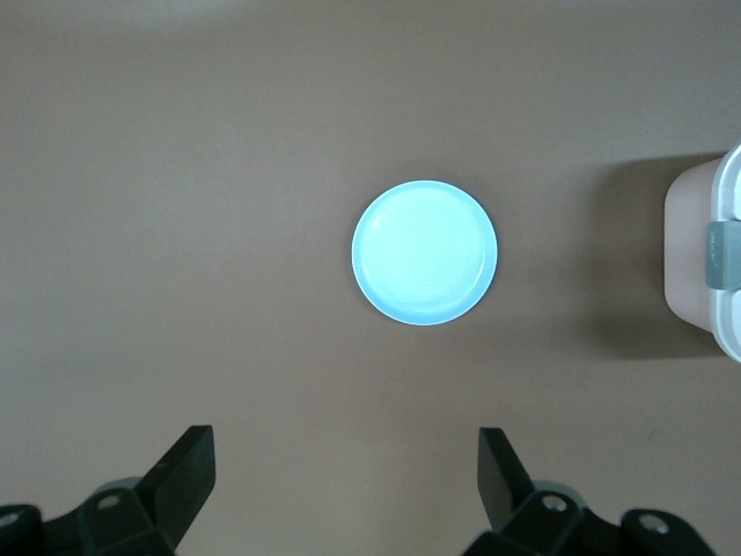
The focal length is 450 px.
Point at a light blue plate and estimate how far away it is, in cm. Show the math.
Pixel: (425, 254)
Opposite edges: (352, 253), (497, 253)
Size in the image = 497 - 352 = 145 px
Actual size ≈ 18.6 cm
Depth = focal length · actual size / size in the image = 450 · 18.6 / 145 = 57.7 cm
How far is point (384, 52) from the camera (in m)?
0.564
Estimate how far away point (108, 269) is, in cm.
62.4
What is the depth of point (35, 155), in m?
0.611
